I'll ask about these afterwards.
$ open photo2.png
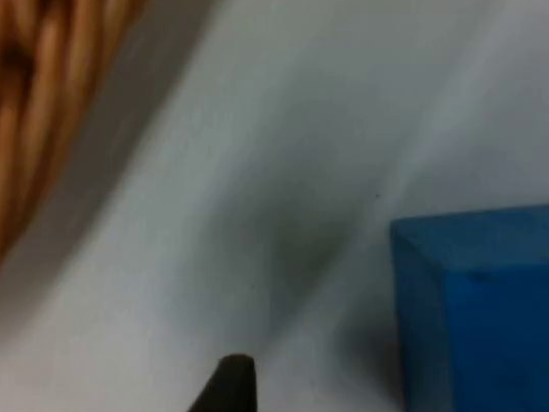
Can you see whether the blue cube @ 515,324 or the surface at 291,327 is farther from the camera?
The surface at 291,327.
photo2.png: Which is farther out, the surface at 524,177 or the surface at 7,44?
The surface at 524,177.
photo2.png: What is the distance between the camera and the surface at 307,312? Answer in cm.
14.6 cm.
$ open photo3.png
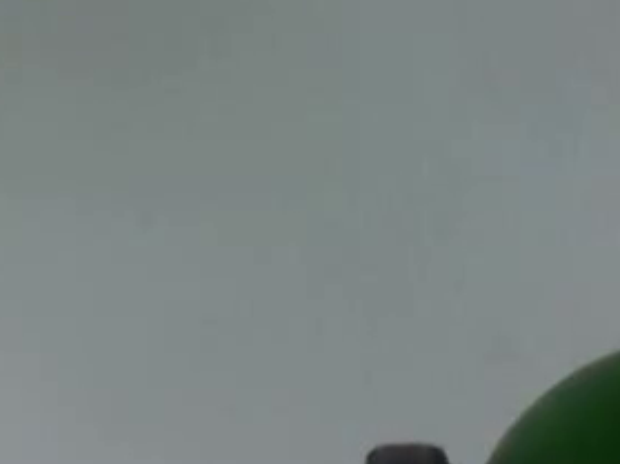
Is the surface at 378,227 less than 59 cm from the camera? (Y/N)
Y.
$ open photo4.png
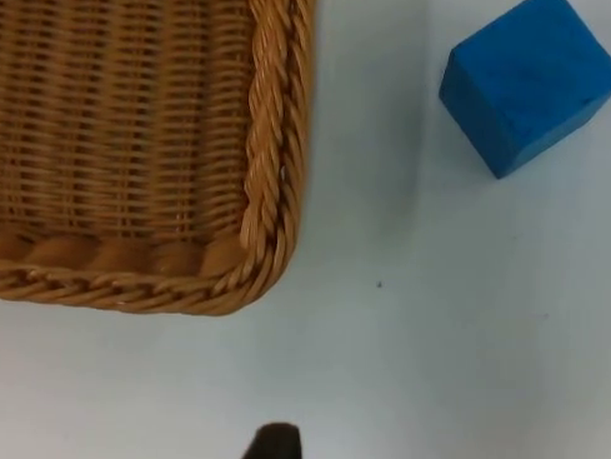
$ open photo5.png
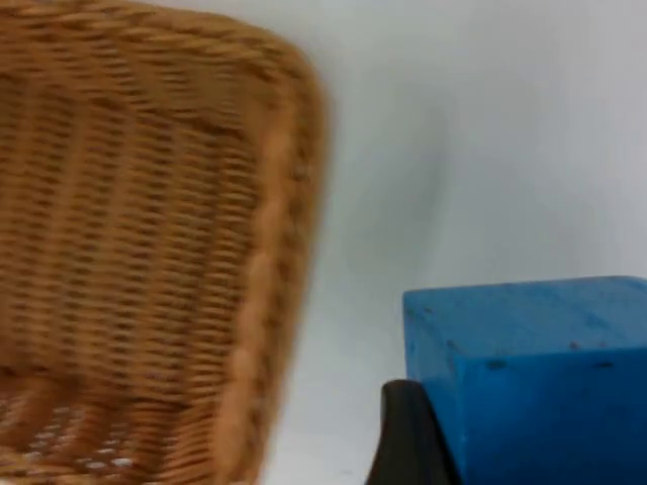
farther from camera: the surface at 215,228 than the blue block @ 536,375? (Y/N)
Y.
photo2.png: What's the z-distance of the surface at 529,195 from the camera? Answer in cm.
14.2 cm.
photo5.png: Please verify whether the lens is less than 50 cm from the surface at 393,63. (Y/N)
Y.
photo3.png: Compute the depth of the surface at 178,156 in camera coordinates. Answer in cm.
29.6 cm.
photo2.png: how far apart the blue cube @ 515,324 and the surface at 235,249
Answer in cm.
6.8 cm.
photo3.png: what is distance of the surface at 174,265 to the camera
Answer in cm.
30.2 cm.
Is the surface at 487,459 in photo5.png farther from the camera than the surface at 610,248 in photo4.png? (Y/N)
N.
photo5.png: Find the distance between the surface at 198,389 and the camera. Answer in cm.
27.9 cm.
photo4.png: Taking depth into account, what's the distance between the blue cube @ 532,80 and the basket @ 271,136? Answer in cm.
10.6 cm.
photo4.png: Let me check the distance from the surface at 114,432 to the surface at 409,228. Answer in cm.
15.9 cm.
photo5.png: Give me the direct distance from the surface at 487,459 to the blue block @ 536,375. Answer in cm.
1.3 cm.
